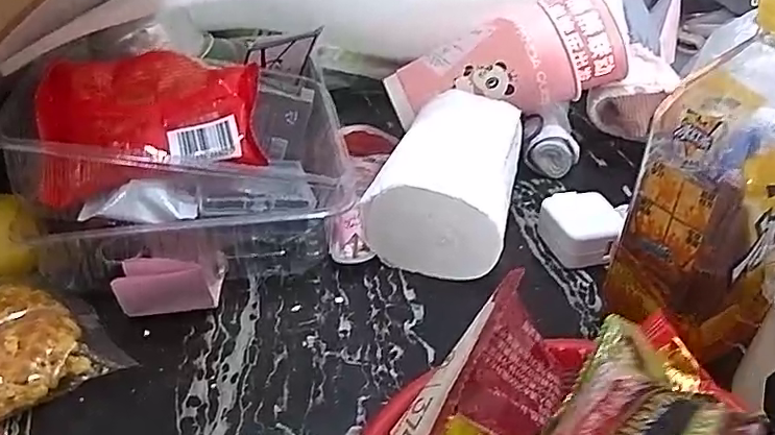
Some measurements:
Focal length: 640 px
Would the paper roll at pixel (x=433, y=215) go between two walls 20 centimeters apart? Yes or no?

Yes

Camera-to-paper roll at pixel (x=433, y=215) range? In centimetres, please. A rough figure will do. Reply in plain English.

The depth is 35 centimeters.

